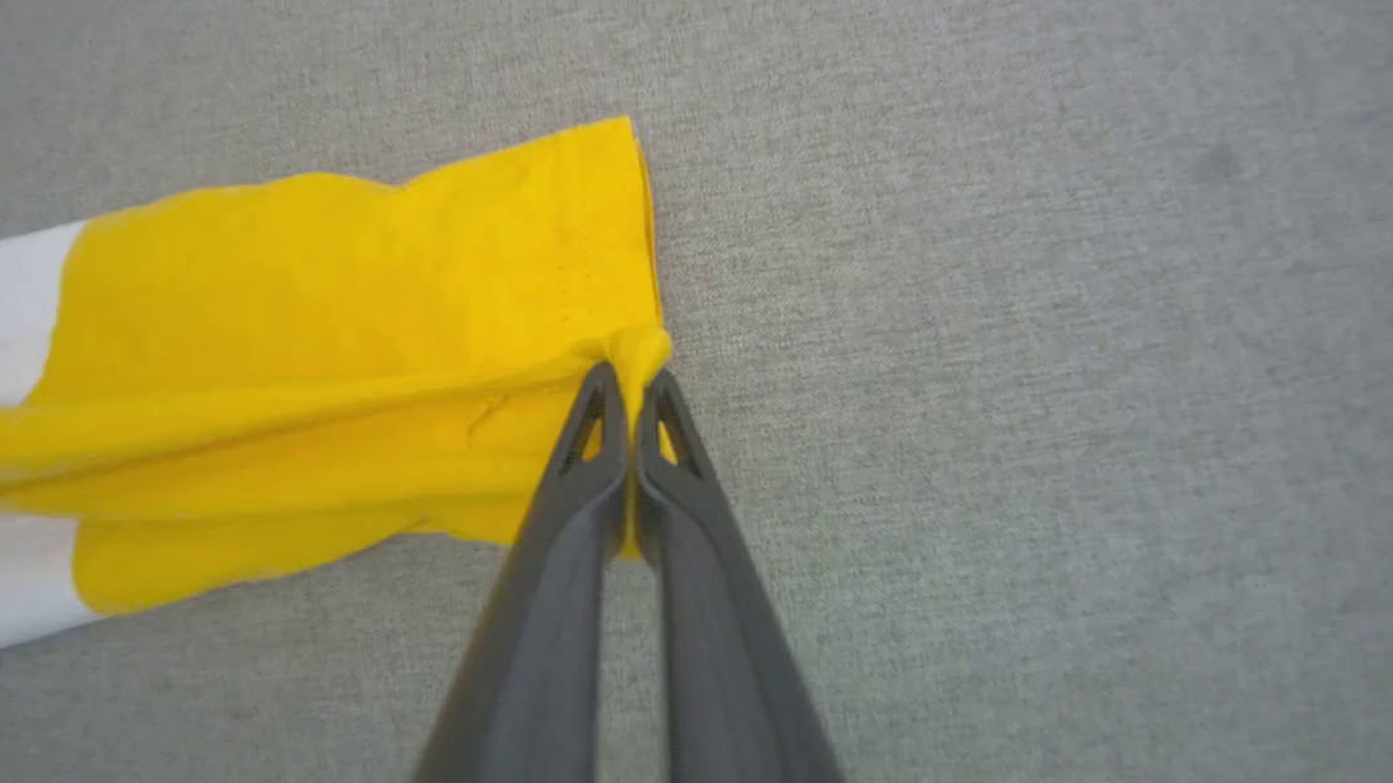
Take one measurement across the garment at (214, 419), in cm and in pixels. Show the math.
True size ≈ 8.8 cm
Endpoints: (163, 200), (251, 578)
Size in the image = √((251 - 163)² + (578 - 200)²) = 388 px
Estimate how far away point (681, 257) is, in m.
0.140
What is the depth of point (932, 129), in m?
0.140
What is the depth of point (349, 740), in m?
0.131
